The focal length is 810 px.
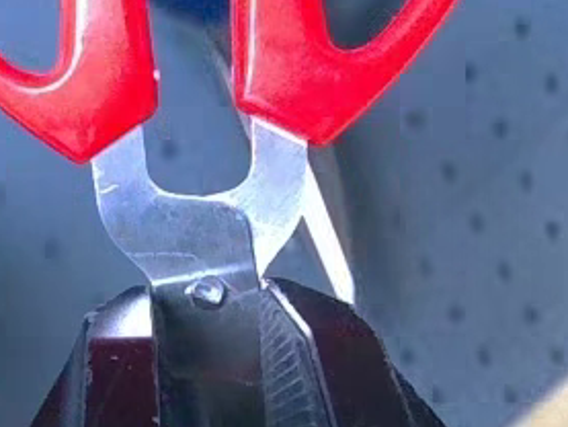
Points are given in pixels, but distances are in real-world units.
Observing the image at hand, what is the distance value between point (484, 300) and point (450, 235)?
0.034 meters

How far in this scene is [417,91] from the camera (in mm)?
282

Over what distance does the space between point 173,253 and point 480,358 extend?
0.835 feet

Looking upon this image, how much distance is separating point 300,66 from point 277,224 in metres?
0.018

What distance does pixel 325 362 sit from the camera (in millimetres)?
77

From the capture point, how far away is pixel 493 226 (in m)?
0.312

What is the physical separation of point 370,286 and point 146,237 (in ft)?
0.684

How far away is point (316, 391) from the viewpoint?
0.075 meters

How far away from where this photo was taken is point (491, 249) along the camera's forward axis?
0.315 metres

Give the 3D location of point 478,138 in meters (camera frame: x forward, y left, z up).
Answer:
(0.299, -0.066, 0.026)

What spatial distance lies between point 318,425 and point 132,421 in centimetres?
1.7

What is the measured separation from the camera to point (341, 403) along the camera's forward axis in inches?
2.85

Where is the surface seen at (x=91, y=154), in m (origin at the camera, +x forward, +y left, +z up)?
(0.094, 0.023, 0.007)

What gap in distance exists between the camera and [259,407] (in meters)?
0.096

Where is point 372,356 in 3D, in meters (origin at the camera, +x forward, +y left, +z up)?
(0.079, -0.008, -0.014)

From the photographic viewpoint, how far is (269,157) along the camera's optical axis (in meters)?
0.097

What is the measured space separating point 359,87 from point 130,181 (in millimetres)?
29

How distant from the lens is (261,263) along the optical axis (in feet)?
0.317
